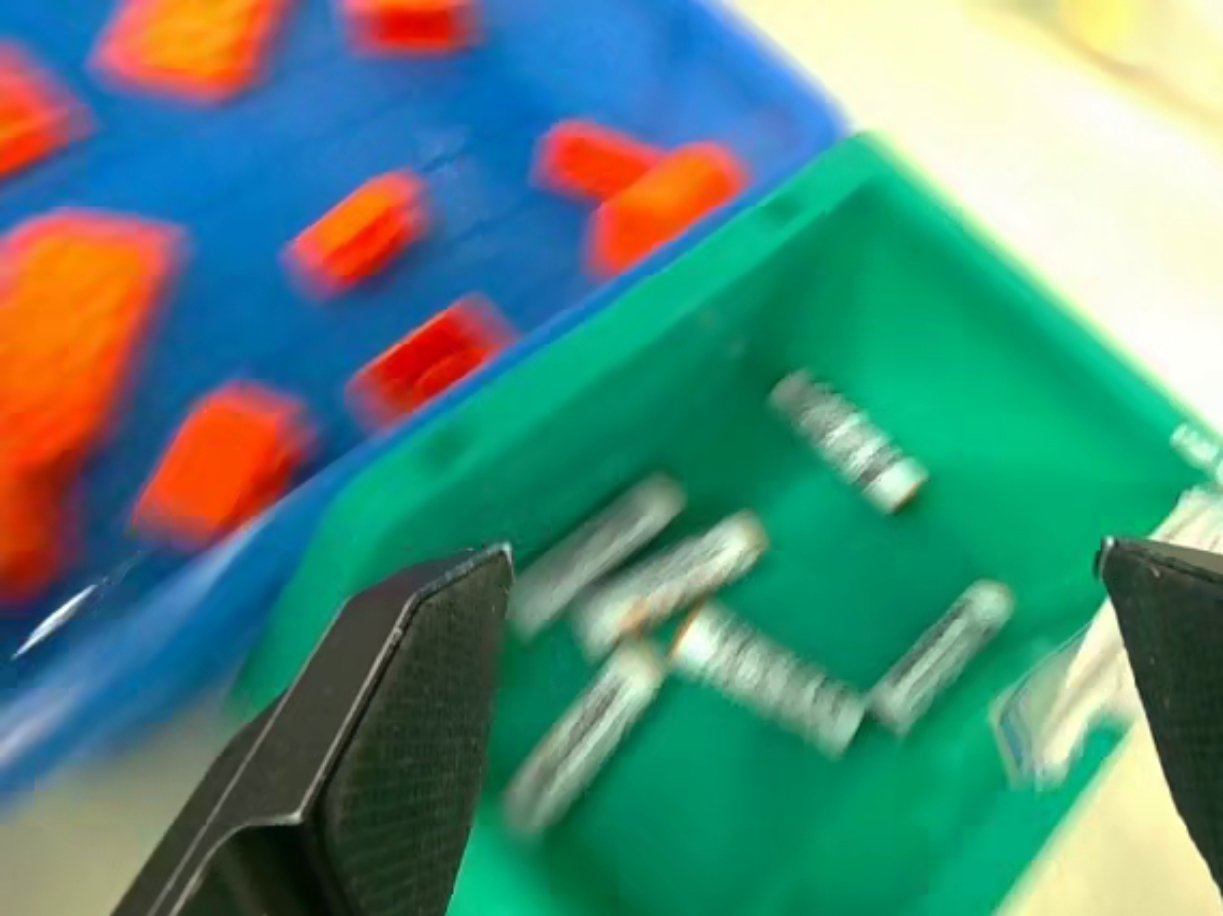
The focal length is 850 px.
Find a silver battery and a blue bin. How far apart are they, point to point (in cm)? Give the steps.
Silver battery: at (929, 667), depth: about 22.8 cm
Blue bin: at (280, 134), depth: about 25.6 cm
Gap in the image plane: about 24.6 cm
Depth gap = 25.6 - 22.8 = 2.8 cm
Total distance = sqrt(gap in the image plane^2 + depth gap^2) = sqrt(24.6^2 + 2.8^2) = 24.8 cm
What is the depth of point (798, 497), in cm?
24.3
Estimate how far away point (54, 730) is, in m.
0.13
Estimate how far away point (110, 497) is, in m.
0.20
